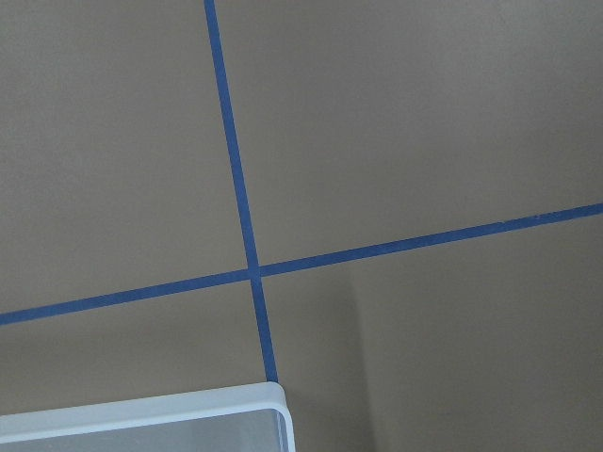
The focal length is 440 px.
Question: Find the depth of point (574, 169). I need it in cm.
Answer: 41.8 centimeters

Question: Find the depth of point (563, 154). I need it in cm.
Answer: 41.9 centimeters

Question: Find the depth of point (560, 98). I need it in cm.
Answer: 42.5 centimeters

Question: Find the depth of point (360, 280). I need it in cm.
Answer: 40.3 centimeters

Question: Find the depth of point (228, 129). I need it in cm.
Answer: 41.6 centimeters

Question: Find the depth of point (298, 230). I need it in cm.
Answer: 40.7 centimeters

